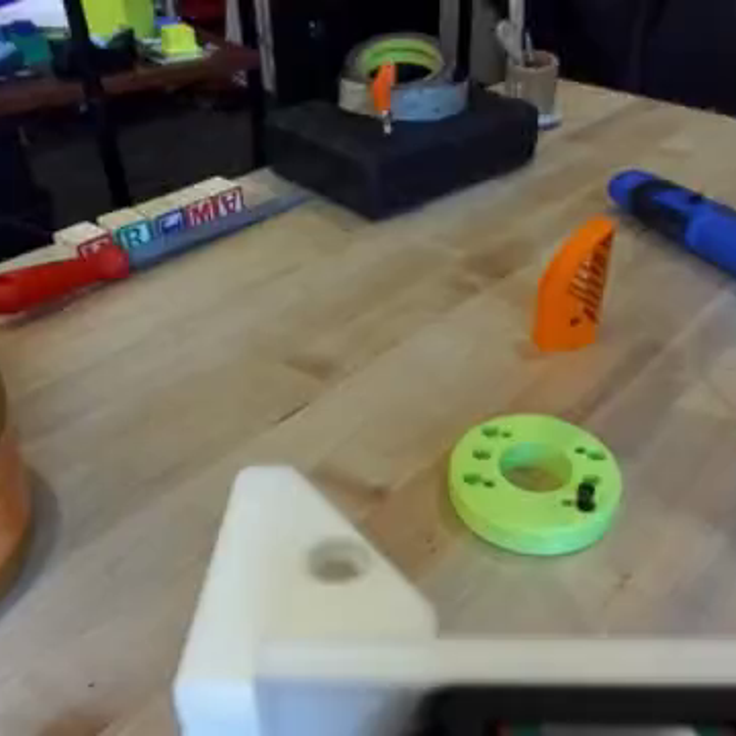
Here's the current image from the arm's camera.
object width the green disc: 86 millimetres.
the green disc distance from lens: 407 millimetres.
